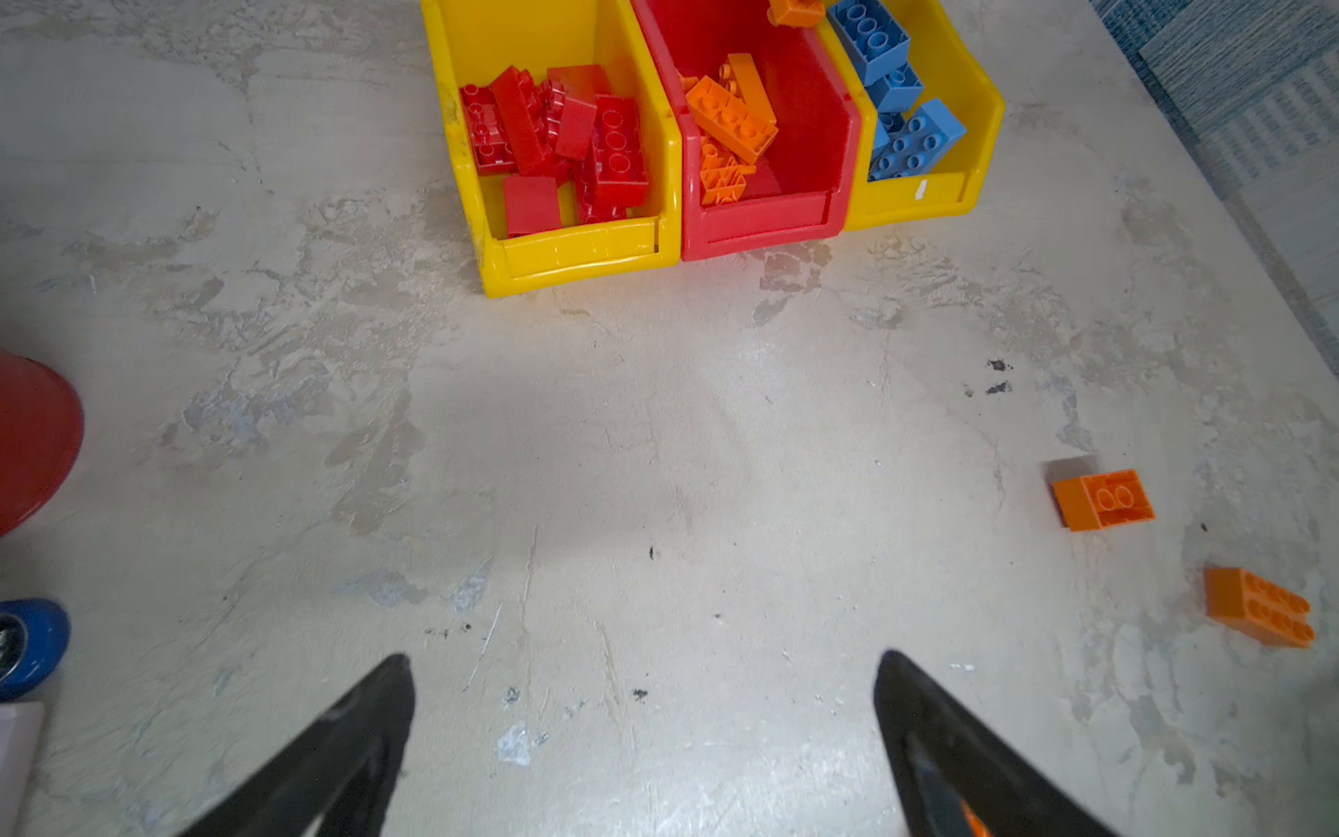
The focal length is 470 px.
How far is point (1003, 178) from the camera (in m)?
0.412
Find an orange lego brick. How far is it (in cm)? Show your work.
Pixel: (1104, 501)
Edges: (1060, 508), (1145, 493)
Apparent size = √((1145 - 1060)² + (508 - 493)²) = 86 px
True size ≈ 5.7 cm
Depth = focal length × true size / apparent size = 470 × 5.7 / 86 = 31.2 cm
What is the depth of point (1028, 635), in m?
0.285
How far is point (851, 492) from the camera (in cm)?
29.3
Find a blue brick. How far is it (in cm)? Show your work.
Pixel: (932, 132)
Edges: (896, 132), (933, 167)
Apparent size = √((933 - 896)² + (167 - 132)²) = 51 px
True size ≈ 3.6 cm
Depth = focal length × true size / apparent size = 470 × 3.6 / 51 = 33.2 cm
